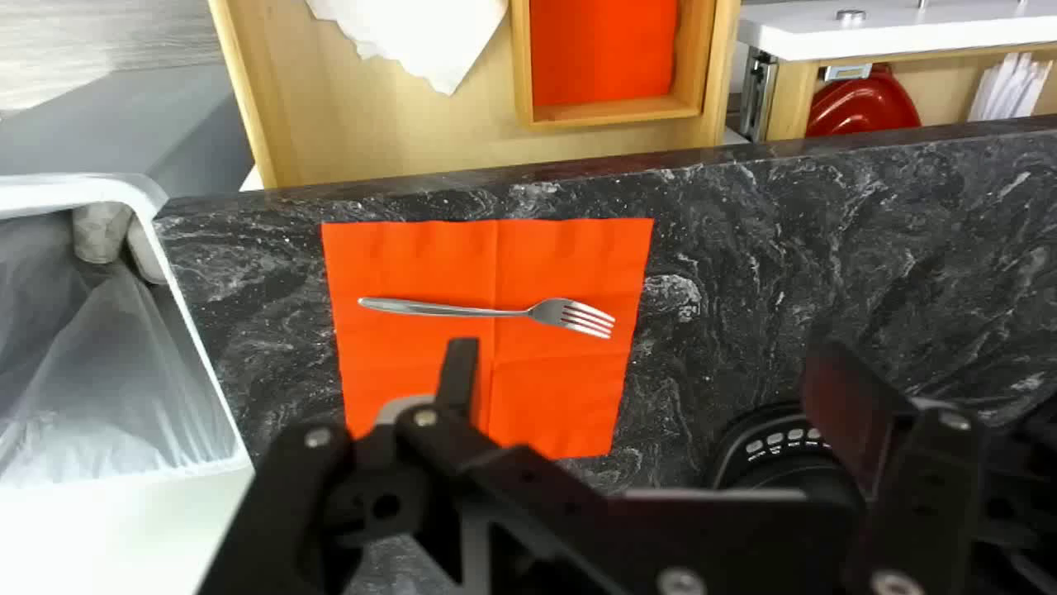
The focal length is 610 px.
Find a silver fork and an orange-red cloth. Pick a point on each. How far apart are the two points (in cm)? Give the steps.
Silver fork: at (563, 312), depth ≈ 49.2 cm
Orange-red cloth: at (504, 265), depth ≈ 46.1 cm
Difference in the image plane ≈ 5.9 cm
Depth difference = 49.2 - 46.1 = 3.1 cm
Straight-line distance = √(difference in the image plane² + depth difference²) = √(5.9² + 3.1²) = 6.7 cm
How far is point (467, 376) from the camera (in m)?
0.133
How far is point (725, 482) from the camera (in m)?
0.610
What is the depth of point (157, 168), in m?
0.632
